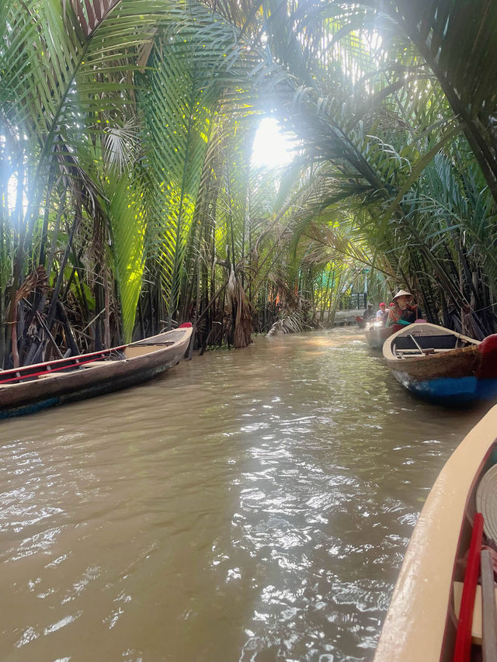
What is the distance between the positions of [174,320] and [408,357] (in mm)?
4855

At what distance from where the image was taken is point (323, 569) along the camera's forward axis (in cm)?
146

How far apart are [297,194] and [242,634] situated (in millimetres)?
8958

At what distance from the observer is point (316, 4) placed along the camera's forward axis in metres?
2.12

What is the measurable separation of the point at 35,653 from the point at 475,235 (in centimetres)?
373

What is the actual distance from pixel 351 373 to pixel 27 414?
3.77 metres

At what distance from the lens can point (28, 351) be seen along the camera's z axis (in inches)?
176

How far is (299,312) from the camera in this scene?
14.5 metres

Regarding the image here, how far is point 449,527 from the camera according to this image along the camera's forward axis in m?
0.81

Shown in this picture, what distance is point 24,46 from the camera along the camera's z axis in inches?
143

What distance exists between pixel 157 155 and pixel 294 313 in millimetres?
8849

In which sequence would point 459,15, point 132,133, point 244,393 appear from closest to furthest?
point 459,15
point 244,393
point 132,133

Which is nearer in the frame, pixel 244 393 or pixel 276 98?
pixel 276 98

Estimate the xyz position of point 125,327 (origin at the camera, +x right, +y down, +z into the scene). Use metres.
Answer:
(-1.74, -0.05, 5.91)

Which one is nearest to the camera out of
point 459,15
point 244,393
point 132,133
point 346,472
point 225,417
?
point 459,15

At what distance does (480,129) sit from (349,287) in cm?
1669

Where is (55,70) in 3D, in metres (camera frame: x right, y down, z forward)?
(-1.63, -2.21, 3.54)

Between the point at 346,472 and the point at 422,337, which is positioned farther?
the point at 422,337

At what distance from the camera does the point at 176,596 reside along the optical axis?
1337 mm

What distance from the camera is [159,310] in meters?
7.50

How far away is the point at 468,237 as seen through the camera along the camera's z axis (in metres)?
4.38

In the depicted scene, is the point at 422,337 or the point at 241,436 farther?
the point at 422,337

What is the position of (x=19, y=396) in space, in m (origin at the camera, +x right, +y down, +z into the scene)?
(-1.91, 0.54, 3.47)
